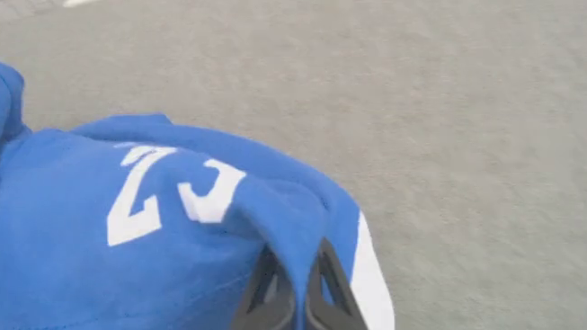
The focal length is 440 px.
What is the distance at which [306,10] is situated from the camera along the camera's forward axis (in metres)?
0.259

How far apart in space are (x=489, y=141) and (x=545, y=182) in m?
0.026

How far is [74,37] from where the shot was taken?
1.032 feet

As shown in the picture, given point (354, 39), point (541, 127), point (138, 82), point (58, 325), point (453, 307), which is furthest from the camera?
point (138, 82)

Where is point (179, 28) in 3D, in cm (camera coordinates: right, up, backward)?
(-7.0, 8.4, -28.2)

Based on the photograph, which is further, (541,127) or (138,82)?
(138,82)

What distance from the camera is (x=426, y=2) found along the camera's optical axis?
23.5 cm

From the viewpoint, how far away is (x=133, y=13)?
31.1cm

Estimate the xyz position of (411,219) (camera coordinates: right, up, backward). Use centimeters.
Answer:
(4.4, -2.1, -16.6)

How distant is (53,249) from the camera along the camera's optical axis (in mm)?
125

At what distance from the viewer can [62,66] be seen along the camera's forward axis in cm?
29.3

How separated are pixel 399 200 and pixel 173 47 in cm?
17.2

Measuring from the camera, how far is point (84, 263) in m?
0.120

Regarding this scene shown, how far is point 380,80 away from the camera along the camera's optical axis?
0.689 ft

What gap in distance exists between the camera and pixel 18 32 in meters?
0.350

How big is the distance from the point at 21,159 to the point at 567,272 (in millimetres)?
193

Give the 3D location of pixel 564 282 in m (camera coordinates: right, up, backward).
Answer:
(0.087, -0.038, -0.141)

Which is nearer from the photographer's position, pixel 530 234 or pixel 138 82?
pixel 530 234

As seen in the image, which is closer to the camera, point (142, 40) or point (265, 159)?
point (265, 159)

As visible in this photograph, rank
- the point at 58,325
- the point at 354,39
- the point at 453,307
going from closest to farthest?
the point at 58,325 → the point at 453,307 → the point at 354,39
